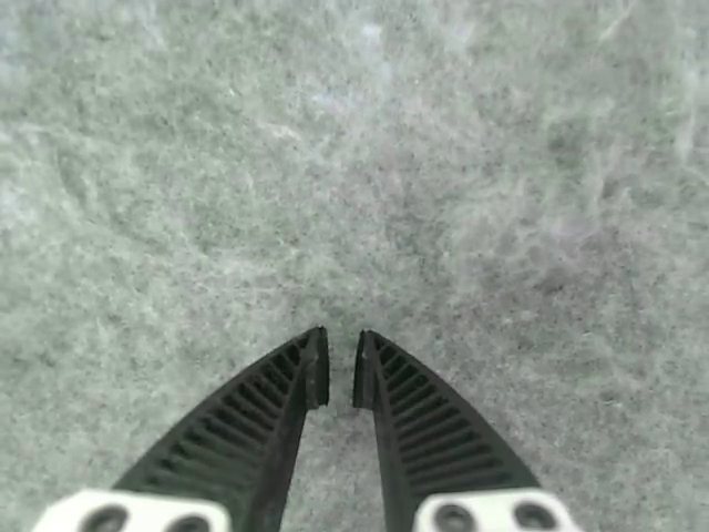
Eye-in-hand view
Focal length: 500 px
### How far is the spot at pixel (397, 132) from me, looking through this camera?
Approximately 12.8 centimeters.

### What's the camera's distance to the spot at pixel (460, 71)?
Roughly 12.9 centimeters.

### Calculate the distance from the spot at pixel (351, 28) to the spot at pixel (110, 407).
11.1 centimeters or so.

